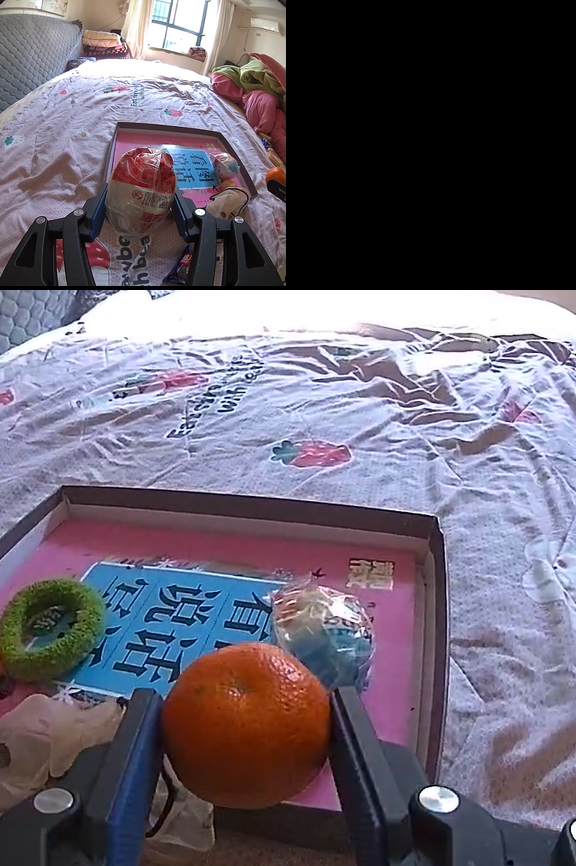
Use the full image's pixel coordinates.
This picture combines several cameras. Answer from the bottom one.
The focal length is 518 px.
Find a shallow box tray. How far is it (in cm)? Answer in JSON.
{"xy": [439, 621], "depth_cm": 26.3}
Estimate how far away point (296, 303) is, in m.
1.00
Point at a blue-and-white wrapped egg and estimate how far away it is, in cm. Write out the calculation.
Position in the image: (330, 629)
Endpoints: (275, 639), (371, 632)
Apparent span = √((371 - 275)² + (639 - 632)²) = 96 px
Real span ≈ 4.4 cm
Depth = focal length · real span / apparent span = 518 · 4.4 / 96 = 23.7 cm
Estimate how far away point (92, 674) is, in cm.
27.7
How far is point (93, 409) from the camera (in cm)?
59.1
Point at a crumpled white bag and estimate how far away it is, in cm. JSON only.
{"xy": [36, 748], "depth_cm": 16.2}
